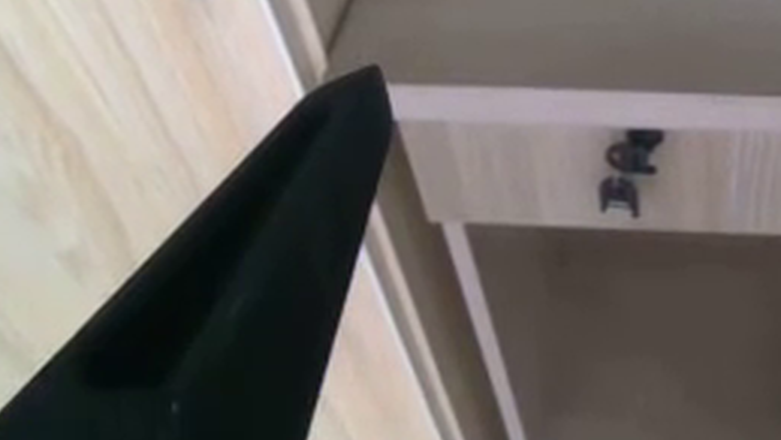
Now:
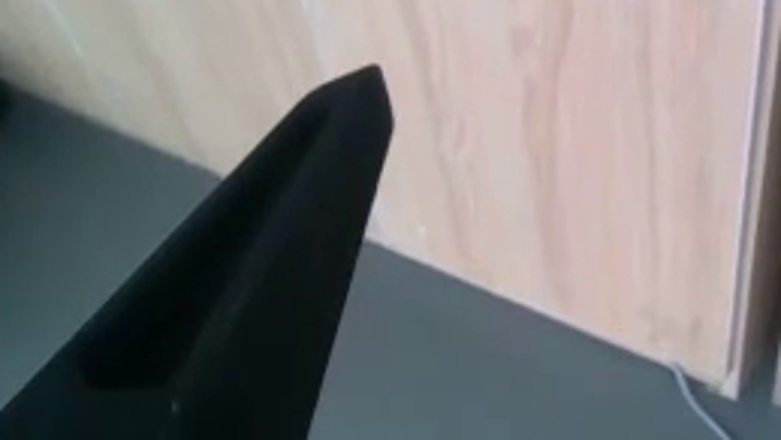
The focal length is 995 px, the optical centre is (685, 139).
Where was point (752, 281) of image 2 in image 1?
[455, 416]
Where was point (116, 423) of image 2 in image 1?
on the gripper
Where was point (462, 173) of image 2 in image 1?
hidden
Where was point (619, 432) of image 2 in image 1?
out of view
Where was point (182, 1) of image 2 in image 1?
out of view
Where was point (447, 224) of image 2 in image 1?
out of view
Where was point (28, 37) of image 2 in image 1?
out of view
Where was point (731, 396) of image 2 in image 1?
out of view
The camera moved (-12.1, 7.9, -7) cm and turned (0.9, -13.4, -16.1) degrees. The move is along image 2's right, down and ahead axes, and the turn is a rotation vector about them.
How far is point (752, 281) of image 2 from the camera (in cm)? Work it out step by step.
Same point in image 1: (455, 416)
Lens distortion: small
Without the rotation = (455, 416) rotated by (-0.9, 13.4, 16.1) degrees = (621, 382)
Disparity in x = 621 - 752 = -131 px
Pixels from centre = 621 - 685 = -64 px
Depth = (focal length · move right - pixels from centre · move ahead) / disparity = (995 · (-12.1) - (-64) · (-7)) / (-131) = (-12039.5 - 448) / (-131) = -12487.5 / (-131) = 95.3 cm
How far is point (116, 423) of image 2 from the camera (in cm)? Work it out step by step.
Same point in image 1: it moves with the camera, so can't triangulate
Depth by eye ≈ 7.7 cm
